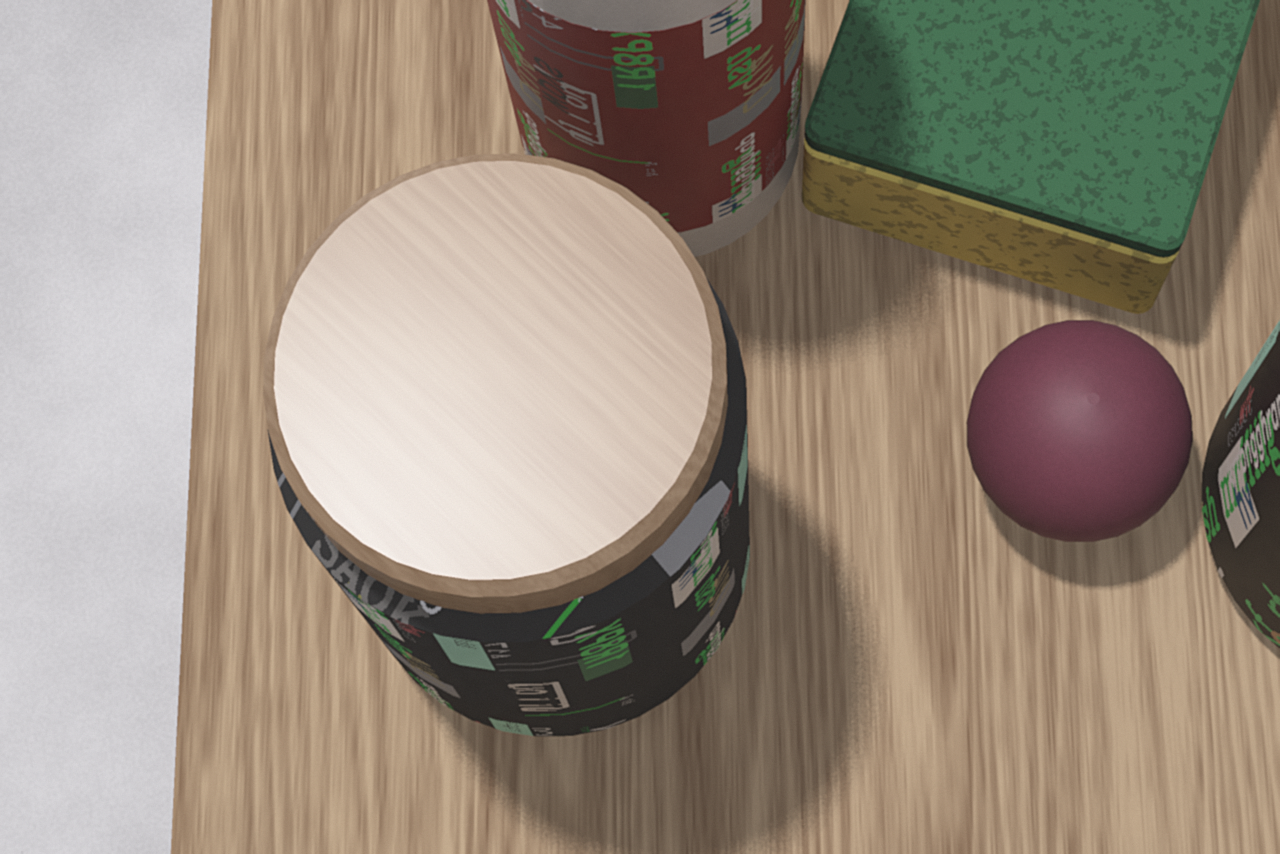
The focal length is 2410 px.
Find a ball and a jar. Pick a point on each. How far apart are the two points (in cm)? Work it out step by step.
Ball: pixel (1079, 431), depth: about 41.1 cm
Jar: pixel (517, 439), depth: about 33.8 cm
Offset in the image plane: about 9.2 cm
Depth offset = 41.1 - 33.8 = 7.3 cm
Straight-line distance = sqrt(offset in the image plane^2 + depth offset^2) = sqrt(9.2^2 + 7.3^2) = 11.7 cm
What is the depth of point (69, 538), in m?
0.458
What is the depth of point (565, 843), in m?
0.434
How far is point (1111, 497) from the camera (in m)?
0.414
